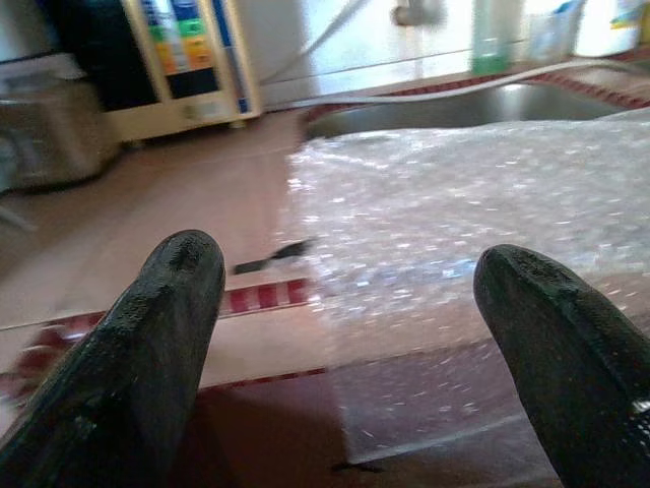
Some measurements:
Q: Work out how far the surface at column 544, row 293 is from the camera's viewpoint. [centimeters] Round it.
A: 8cm.
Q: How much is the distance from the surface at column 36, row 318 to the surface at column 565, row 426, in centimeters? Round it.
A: 35cm.
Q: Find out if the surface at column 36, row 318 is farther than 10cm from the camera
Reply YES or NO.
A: YES.
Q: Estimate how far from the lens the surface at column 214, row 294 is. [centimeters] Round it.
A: 10cm.
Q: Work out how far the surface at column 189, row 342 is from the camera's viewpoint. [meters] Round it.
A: 0.08m.
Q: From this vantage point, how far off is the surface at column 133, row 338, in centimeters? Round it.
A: 6cm.
